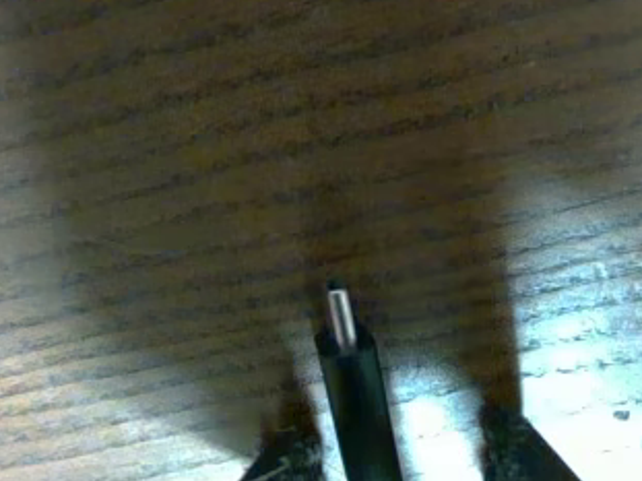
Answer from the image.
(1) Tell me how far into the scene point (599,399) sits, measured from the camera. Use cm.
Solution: 8.8
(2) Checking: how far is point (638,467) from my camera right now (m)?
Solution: 0.093
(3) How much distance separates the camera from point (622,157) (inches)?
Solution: 2.9
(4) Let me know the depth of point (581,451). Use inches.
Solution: 3.6
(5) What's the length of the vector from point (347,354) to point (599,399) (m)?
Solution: 0.036
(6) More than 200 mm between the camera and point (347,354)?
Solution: no
